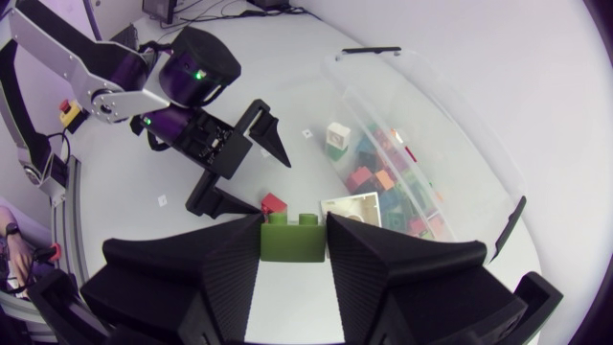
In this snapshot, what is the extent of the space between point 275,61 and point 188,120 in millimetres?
398

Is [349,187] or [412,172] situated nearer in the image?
[412,172]

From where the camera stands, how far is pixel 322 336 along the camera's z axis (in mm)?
221

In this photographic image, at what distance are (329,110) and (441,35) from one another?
36.3cm

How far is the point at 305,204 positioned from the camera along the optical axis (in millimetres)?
326

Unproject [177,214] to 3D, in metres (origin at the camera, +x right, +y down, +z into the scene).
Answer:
(-0.189, 0.083, 0.299)

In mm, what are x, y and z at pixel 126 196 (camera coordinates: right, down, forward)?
(-310, 64, 302)

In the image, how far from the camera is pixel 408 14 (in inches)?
17.09

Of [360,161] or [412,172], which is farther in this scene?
[360,161]

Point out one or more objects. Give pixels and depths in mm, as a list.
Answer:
- green brick (293, 243): 95 mm
- container (450, 134): 271 mm

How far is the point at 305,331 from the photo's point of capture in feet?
0.739

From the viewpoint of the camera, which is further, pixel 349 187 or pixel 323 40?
pixel 323 40

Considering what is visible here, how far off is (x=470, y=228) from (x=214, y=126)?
396 mm

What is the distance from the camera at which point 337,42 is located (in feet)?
2.034

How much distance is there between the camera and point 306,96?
0.457 meters

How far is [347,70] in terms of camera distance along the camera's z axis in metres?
0.265

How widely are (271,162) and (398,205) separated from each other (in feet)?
0.713

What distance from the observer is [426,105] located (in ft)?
0.977
